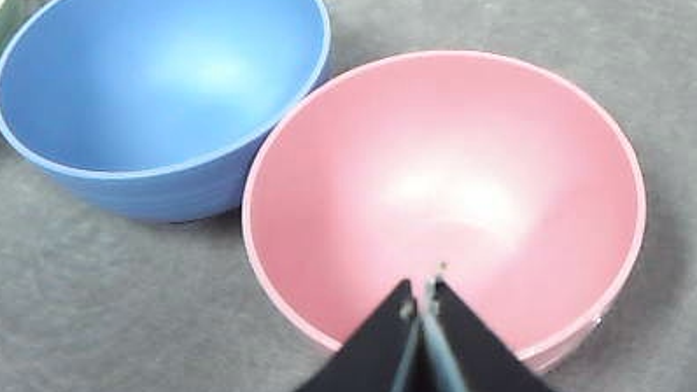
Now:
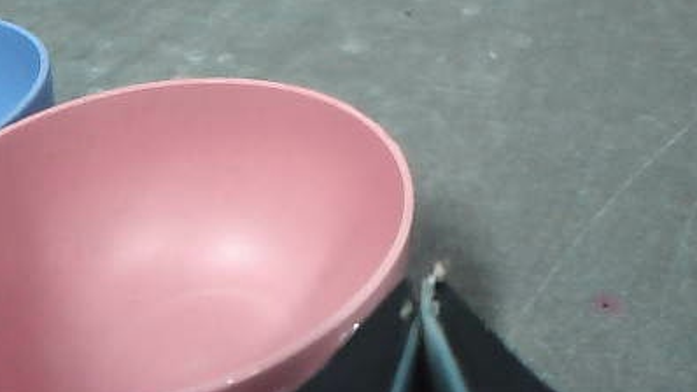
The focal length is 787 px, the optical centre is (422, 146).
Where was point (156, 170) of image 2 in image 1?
[416, 120]
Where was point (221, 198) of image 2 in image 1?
[465, 144]
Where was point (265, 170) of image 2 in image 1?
[504, 128]
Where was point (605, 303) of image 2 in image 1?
out of view
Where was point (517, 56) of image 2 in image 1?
out of view
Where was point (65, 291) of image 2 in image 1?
[349, 214]
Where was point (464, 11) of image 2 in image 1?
out of view
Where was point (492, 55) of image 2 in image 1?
out of view
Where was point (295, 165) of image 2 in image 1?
[531, 128]
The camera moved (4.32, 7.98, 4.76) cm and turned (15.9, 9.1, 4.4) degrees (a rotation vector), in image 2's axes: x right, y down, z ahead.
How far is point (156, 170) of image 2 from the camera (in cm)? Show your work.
Match in image 1: (416, 120)
Lens distortion: small
Without the rotation = (416, 120) rotated by (-15.9, -9.1, -4.4) degrees = (294, 349)
Disparity in y = 349 - 170 = 179 px
Pixels from centre = 349 - 146 = 203 px
Depth = (focal length · move down - pixels from centre · move ahead) / disparity = (787 · 7.98 - 203 · 4.76) / 179 = (6280.26 - 966.28) / 179 = 5313.98 / 179 = 29.7 cm
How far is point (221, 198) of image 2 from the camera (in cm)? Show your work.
Match in image 1: (465, 144)
Lens distortion: small
Without the rotation = (465, 144) rotated by (-15.9, -9.1, -4.4) degrees = (347, 370)
Disparity in y = 370 - 198 = 172 px
Pixels from centre = 370 - 146 = 224 px
Depth = (focal length · move down - pixels from centre · move ahead) / disparity = (787 · 7.98 - 224 · 4.76) / 172 = (6280.26 - 1066.24) / 172 = 5214.02 / 172 = 30.3 cm
